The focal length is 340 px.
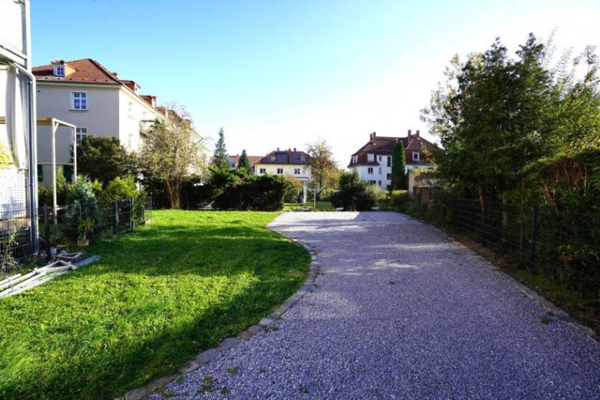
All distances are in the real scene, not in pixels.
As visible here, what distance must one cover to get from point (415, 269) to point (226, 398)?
15.4ft

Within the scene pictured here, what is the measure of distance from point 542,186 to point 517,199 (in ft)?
4.08

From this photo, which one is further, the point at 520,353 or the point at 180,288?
the point at 180,288

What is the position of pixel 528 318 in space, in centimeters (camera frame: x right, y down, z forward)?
(267, 139, 399)

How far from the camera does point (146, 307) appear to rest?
163 inches

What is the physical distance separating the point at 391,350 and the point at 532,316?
208 cm

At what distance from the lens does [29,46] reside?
22.8ft

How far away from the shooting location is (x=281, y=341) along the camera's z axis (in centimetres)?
339

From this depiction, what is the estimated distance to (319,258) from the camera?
7324 millimetres

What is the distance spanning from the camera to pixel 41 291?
4.75 m

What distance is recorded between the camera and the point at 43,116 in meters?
24.0

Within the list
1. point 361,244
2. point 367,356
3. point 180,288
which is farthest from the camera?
point 361,244

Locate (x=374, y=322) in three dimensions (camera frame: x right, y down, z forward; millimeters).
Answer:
(847, 1392, 3879)

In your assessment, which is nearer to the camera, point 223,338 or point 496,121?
point 223,338

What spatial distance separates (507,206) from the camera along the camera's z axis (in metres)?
6.95

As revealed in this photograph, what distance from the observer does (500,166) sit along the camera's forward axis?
25.7ft

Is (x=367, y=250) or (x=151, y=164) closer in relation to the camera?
(x=367, y=250)

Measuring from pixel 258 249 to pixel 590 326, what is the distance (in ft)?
19.5

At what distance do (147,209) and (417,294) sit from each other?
10.0 m

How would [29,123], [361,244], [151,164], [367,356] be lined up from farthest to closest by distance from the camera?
[151,164], [361,244], [29,123], [367,356]

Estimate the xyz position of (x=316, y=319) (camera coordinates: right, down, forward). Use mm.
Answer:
(187, 1387, 3963)

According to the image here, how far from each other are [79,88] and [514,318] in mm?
28397

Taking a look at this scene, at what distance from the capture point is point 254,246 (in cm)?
845
